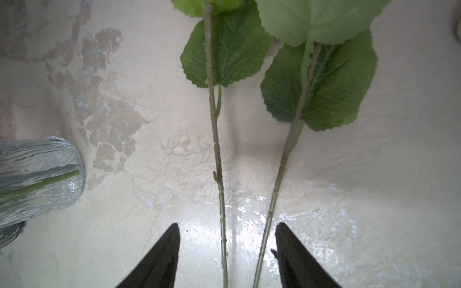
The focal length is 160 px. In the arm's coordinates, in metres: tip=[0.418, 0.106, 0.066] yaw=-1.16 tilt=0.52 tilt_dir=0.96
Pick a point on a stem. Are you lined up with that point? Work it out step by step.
Stem: pixel (290, 141)
Spot straight below the gripper: (245, 203)
Gap right in the picture: about 0.036 m
Gap up in the picture: about 0.051 m
Picture right, in the arm's axes = (cos(yaw), sin(yaw)) = (cos(-1.16), sin(-1.16)) = (0.399, -0.917)
Picture up, in the arm's axes = (-sin(yaw), cos(yaw)) = (0.917, 0.399)
Move = gap right * picture right + gap up * picture up = 0.036 * (0.399, -0.917) + 0.051 * (0.917, 0.399) = (0.061, -0.013) m
New position = tip + move = (0.418, 0.106) + (0.061, -0.013) = (0.479, 0.093) m
Distance to move = sqrt(0.061^2 + (-0.013)^2) = 0.062 m
Lined up (within 0.02 m)? 0.062 >= 0.02, so no
